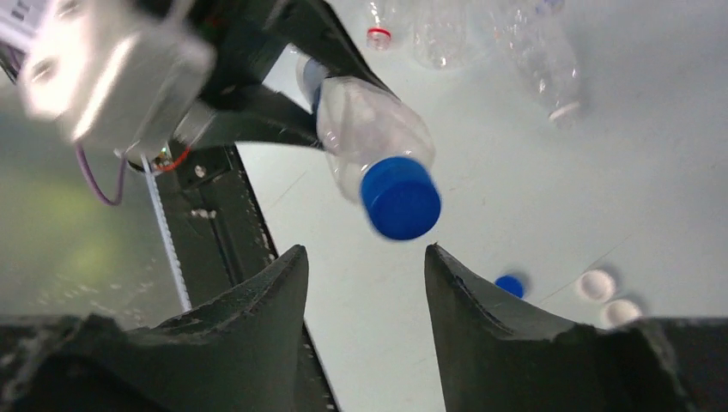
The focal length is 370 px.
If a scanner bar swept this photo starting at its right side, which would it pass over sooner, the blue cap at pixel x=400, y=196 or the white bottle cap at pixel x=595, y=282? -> The white bottle cap
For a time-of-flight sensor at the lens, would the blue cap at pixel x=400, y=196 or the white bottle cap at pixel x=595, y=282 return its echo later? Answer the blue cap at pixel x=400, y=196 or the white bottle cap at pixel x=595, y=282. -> The white bottle cap
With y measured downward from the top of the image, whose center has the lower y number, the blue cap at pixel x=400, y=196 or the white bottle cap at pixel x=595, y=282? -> The blue cap
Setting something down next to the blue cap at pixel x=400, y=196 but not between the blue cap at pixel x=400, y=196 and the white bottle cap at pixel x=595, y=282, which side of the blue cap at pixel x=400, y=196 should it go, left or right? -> Left
